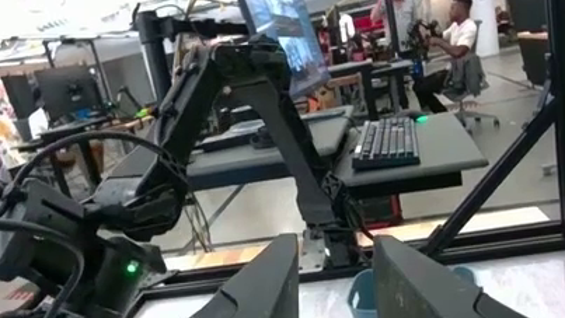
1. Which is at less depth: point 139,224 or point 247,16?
point 139,224
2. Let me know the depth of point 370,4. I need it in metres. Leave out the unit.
5.00
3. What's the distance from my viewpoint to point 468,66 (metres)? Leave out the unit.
4.25
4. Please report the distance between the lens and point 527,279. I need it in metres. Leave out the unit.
0.61
